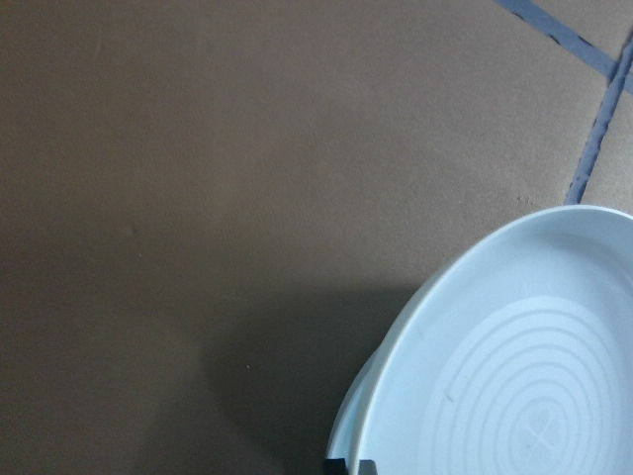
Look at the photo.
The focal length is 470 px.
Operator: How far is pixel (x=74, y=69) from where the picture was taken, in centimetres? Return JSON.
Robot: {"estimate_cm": 17.3}
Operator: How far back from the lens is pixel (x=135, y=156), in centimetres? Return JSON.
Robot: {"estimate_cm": 18.3}
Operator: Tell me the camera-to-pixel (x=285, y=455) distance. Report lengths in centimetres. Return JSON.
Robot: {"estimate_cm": 21.4}
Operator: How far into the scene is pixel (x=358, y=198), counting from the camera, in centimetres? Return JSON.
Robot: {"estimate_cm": 21.2}
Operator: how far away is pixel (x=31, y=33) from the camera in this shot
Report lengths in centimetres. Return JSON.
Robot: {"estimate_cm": 16.8}
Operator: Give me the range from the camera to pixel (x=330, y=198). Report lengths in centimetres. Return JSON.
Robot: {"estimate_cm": 20.8}
